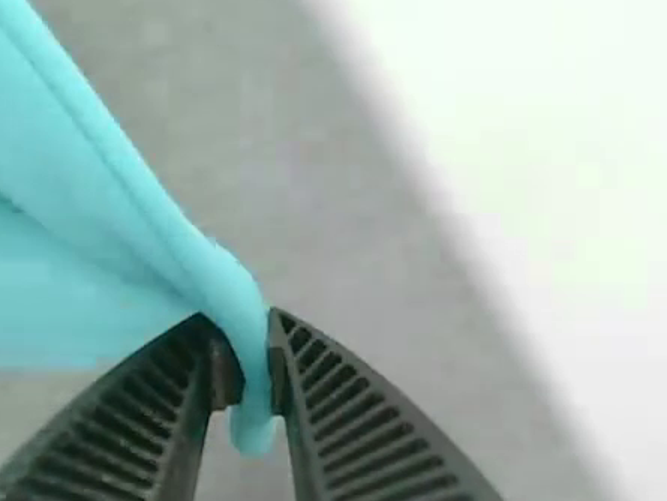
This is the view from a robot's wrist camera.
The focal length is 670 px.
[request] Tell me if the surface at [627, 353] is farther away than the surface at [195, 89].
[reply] Yes.
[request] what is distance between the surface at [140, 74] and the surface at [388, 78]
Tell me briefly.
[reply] Approximately 198 millimeters.
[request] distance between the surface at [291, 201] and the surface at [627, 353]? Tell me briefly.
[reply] Best guess: 294 millimeters.
